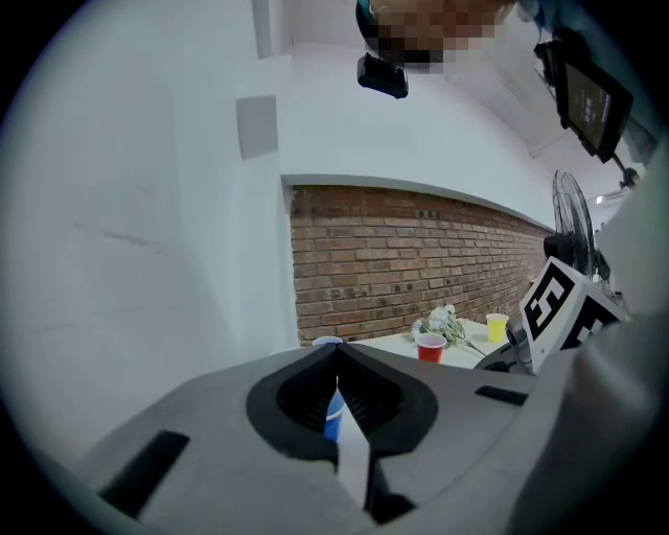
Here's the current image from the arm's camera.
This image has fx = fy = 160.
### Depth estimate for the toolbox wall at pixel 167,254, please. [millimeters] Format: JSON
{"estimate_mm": null}

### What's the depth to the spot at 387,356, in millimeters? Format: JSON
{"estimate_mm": 84}

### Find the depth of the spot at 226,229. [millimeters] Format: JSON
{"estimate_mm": 419}

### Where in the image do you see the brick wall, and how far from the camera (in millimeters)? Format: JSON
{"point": [418, 251], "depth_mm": 817}

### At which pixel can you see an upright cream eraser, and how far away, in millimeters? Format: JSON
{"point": null, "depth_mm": null}

